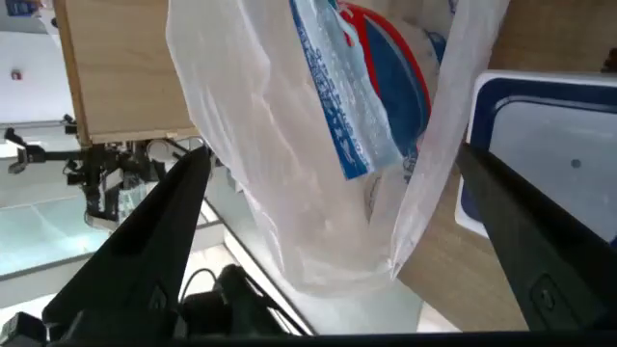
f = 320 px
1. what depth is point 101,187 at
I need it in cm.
Roughly 140.6 centimeters
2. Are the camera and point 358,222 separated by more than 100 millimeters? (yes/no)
Yes
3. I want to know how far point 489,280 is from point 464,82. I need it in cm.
Roughly 15.3 centimeters
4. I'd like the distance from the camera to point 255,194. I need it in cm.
Roughly 24.7 centimeters
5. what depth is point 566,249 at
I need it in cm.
Roughly 7.4 centimeters
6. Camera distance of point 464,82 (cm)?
Roughly 18.1 centimeters
